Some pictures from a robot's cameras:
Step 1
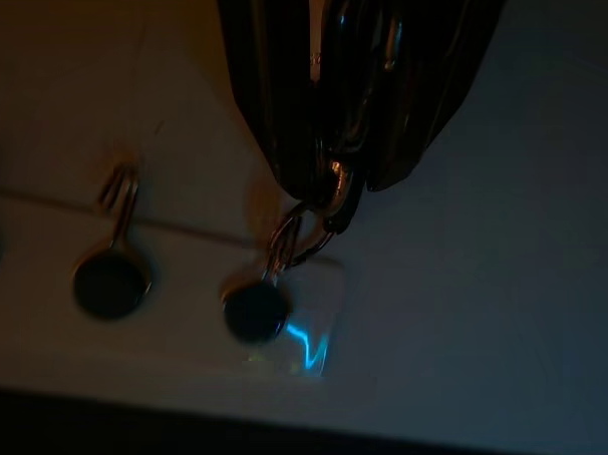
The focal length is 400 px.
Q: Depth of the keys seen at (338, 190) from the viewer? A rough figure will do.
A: 95 mm.
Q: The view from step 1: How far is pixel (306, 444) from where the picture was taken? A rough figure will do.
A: 156 mm.
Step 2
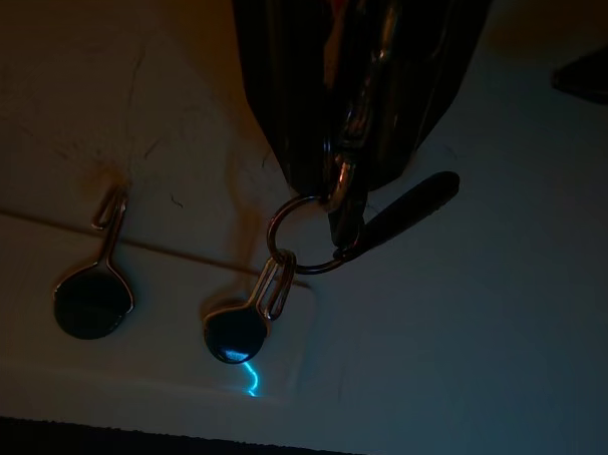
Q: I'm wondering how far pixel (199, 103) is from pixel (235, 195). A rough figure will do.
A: 32 mm.
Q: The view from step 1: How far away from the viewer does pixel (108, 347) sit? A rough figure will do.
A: 136 mm.
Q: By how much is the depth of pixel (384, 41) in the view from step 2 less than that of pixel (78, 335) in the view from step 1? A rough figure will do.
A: 67 mm.
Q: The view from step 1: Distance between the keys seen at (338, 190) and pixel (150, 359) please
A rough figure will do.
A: 94 mm.
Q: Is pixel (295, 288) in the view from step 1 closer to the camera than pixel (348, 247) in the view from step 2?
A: No.
